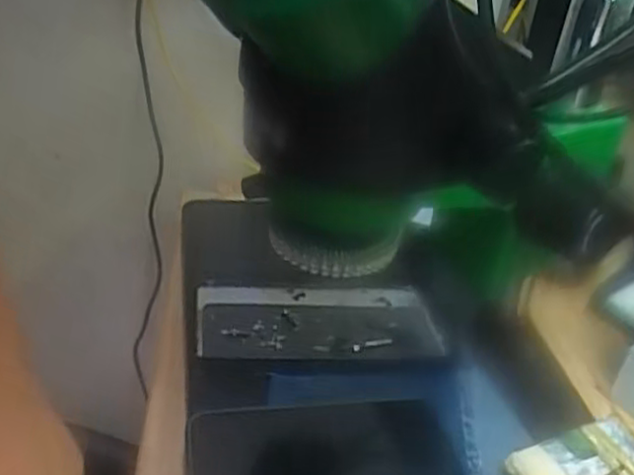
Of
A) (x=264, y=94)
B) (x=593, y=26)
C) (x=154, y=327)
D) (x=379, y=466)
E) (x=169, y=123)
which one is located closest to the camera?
(x=264, y=94)

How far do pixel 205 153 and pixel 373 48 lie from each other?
43.7cm

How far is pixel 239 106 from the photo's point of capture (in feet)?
2.427

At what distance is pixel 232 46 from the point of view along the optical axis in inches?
24.78

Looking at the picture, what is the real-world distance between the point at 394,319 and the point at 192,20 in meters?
0.332

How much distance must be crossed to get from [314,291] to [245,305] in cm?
5.2

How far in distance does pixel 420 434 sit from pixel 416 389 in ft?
0.096

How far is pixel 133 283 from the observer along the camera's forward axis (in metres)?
0.787

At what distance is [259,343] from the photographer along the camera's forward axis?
48.2 cm

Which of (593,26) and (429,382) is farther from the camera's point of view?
(429,382)

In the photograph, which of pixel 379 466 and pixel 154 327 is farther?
pixel 154 327

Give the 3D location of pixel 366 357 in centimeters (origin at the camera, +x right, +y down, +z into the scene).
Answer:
(3.3, 8.0, 48.8)

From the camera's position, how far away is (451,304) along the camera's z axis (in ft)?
1.800

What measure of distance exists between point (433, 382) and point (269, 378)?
0.104 m

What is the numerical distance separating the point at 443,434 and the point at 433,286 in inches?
5.07

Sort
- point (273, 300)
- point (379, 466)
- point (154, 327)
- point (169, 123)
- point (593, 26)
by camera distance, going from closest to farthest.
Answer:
1. point (593, 26)
2. point (379, 466)
3. point (273, 300)
4. point (169, 123)
5. point (154, 327)

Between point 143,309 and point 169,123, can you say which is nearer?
point 169,123

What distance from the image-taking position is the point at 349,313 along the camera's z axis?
526 millimetres

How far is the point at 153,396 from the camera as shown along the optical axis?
1.519 ft

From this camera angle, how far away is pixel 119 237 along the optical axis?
779 millimetres

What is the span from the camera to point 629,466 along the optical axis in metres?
0.423

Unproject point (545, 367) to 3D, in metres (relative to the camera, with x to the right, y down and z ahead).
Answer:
(0.163, 0.092, 0.525)

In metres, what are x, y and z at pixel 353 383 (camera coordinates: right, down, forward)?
(0.023, 0.094, 0.467)
